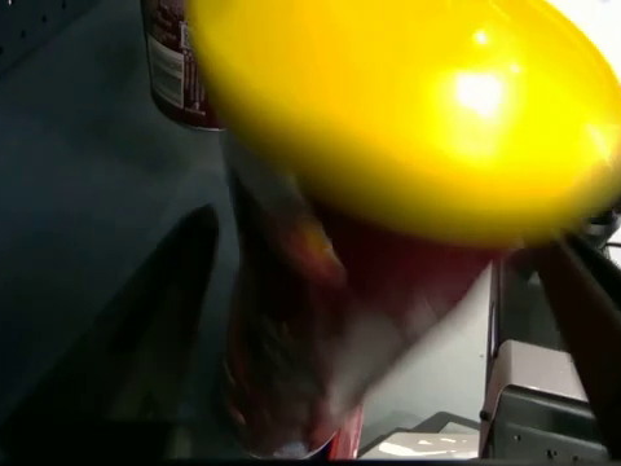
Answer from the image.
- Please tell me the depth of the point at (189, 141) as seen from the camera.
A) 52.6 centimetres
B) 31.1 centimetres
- B)
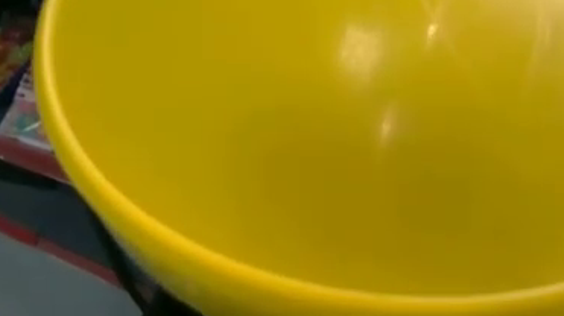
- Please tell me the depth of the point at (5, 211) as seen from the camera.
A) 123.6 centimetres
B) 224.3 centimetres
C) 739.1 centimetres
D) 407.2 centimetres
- A)
